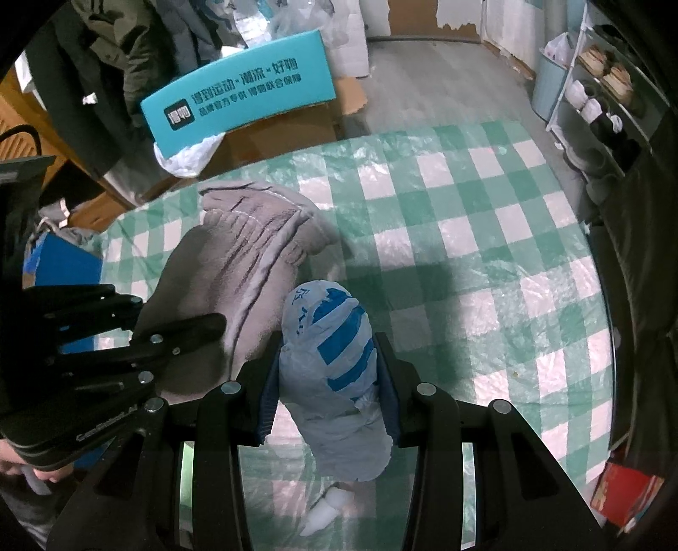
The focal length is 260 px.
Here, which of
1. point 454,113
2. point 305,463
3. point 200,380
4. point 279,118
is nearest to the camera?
point 200,380

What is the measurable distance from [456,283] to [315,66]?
38.8 centimetres

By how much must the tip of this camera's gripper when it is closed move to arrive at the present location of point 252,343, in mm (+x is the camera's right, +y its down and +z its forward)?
(-47, 5, 20)

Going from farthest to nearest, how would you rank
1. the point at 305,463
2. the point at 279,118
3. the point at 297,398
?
the point at 279,118 > the point at 305,463 > the point at 297,398

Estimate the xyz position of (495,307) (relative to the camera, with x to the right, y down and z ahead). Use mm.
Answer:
(138, 27, 183)

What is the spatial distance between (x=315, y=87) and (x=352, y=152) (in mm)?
227

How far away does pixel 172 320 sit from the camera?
12.4 centimetres

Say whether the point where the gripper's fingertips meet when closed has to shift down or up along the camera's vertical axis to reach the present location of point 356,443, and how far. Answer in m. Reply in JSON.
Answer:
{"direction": "down", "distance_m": 0.033}

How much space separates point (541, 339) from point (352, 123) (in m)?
0.842

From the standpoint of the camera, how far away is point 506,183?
0.202m

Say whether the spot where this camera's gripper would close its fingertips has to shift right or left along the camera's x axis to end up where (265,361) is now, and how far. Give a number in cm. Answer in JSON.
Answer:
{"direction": "left", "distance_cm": 2.4}

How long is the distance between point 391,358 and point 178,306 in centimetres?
11.3

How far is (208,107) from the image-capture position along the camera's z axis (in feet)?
1.146

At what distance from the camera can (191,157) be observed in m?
0.400

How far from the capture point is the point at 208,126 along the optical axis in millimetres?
377

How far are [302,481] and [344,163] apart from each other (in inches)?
11.51

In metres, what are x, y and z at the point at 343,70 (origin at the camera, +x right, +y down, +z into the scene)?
(0.060, -0.833, 0.829)

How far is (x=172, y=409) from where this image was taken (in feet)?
0.219

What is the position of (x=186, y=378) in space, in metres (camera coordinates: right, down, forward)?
(-0.085, 0.062, 0.131)

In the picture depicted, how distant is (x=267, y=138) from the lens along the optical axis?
0.447 m

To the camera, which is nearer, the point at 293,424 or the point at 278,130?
the point at 293,424

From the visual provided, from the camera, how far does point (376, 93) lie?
81.8cm

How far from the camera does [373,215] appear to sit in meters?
0.230

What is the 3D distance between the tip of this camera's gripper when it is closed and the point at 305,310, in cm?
4.3

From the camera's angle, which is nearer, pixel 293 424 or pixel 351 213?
pixel 293 424

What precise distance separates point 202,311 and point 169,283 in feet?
0.082
